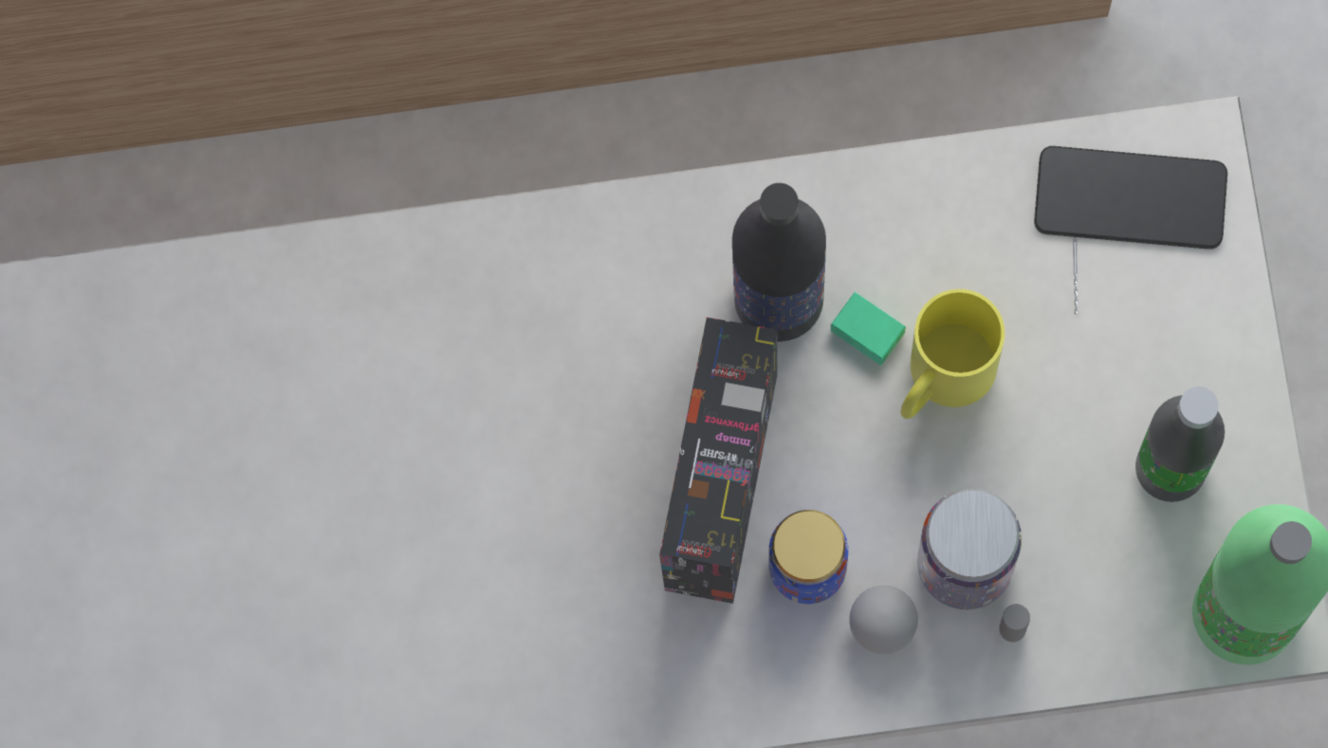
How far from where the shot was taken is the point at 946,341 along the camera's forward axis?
11.163ft

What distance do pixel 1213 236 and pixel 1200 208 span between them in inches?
1.07

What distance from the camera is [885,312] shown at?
11.118 feet

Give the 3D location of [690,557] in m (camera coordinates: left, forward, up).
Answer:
(-0.021, 3.207, -0.146)

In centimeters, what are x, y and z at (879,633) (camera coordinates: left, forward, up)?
(-17.6, 329.8, -21.2)

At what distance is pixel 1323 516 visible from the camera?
4.215 meters

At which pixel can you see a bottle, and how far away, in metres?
(779, 263), 3.206 metres

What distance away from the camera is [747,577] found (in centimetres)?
336.4

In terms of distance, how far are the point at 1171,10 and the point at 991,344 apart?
41.87 inches

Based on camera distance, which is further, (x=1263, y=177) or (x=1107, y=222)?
(x=1263, y=177)

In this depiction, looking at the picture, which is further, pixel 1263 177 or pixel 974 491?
pixel 1263 177

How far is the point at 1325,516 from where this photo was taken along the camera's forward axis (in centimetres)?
421.5

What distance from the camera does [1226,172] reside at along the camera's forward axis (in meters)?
3.427

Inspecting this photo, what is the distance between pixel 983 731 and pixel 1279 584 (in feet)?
3.675

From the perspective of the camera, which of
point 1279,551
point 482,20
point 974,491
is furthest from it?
point 482,20

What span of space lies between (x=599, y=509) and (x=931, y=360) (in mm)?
307

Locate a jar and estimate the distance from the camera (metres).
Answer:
[968,549], 3.235 metres

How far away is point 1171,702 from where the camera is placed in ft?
13.695

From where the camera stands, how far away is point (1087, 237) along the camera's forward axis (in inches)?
134.67
